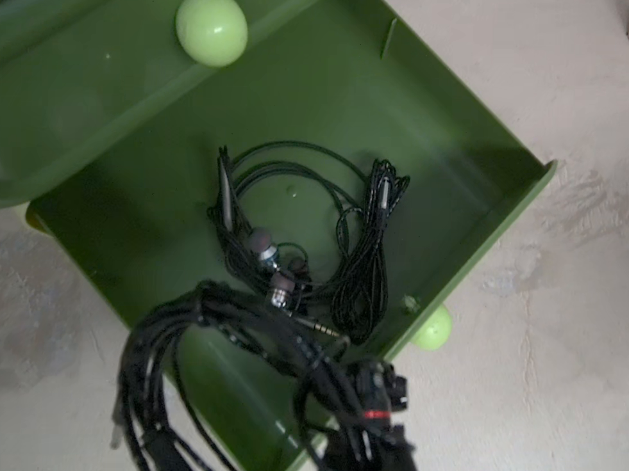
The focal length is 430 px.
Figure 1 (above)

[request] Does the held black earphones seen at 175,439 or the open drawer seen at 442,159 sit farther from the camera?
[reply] open drawer
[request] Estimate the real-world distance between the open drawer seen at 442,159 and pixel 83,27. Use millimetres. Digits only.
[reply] 196
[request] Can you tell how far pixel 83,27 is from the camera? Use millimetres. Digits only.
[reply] 124
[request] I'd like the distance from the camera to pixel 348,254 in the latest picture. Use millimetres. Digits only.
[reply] 243
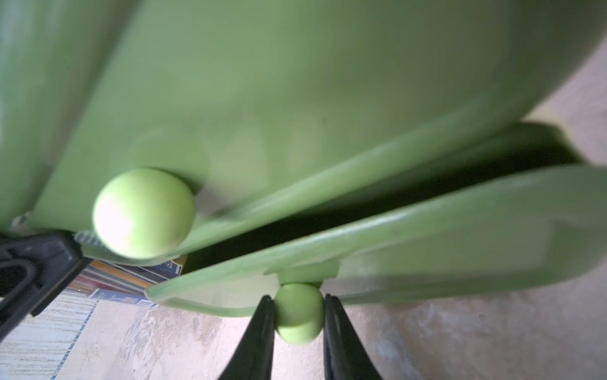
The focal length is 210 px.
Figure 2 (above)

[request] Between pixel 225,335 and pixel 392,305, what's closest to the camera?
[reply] pixel 392,305
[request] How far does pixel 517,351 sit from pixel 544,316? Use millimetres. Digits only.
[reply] 16
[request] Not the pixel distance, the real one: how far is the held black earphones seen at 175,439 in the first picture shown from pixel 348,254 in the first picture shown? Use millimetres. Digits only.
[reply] 149
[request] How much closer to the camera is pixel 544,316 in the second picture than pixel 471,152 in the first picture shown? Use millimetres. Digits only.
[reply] 170
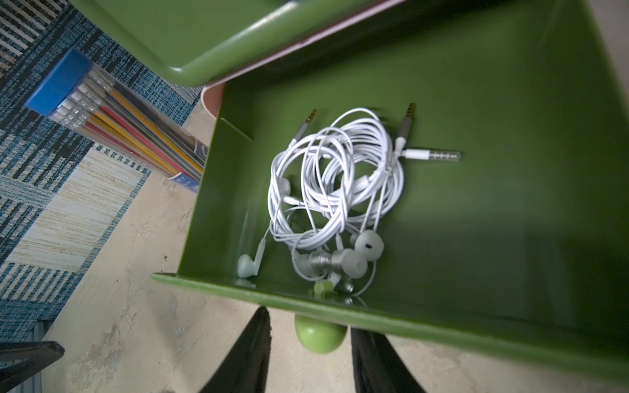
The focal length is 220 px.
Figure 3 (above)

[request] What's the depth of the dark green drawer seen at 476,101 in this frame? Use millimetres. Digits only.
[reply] 116
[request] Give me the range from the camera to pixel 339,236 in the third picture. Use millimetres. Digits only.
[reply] 133
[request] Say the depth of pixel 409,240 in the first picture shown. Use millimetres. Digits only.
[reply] 249
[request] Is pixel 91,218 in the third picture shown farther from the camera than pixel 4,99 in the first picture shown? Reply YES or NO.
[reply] YES
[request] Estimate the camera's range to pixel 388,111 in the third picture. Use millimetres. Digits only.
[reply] 142
